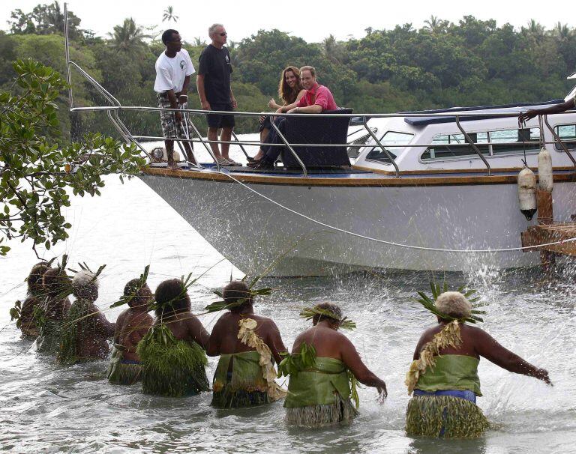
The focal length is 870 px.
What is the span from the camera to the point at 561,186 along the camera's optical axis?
11.5 m

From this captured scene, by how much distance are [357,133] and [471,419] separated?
861 centimetres

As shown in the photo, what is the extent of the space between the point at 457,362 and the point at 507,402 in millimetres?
1498

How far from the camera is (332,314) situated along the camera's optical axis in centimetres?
639

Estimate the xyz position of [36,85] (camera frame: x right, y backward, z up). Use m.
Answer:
(-1.62, -5.61, 0.92)

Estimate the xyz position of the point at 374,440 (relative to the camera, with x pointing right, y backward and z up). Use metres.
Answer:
(0.64, -6.44, -1.58)

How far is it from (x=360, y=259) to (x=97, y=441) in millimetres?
5785

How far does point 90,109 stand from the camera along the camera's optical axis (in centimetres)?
1109

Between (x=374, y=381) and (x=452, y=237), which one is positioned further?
(x=452, y=237)

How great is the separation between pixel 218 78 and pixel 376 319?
3.78m

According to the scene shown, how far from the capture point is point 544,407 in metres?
7.12

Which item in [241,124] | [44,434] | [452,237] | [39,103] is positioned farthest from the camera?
[241,124]

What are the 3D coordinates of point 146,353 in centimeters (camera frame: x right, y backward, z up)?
(-121, -746, -108)

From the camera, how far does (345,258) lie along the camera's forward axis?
38.9 feet

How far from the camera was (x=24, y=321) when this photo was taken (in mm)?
10102

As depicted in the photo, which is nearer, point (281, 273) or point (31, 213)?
point (31, 213)

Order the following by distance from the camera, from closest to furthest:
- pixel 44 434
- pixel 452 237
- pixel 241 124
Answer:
1. pixel 44 434
2. pixel 452 237
3. pixel 241 124

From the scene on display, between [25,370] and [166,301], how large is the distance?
2.47m

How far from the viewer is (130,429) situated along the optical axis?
7.06 metres

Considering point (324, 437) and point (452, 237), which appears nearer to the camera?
point (324, 437)

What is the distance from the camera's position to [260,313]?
11.2m

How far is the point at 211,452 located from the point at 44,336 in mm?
3718

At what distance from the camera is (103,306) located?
446 inches
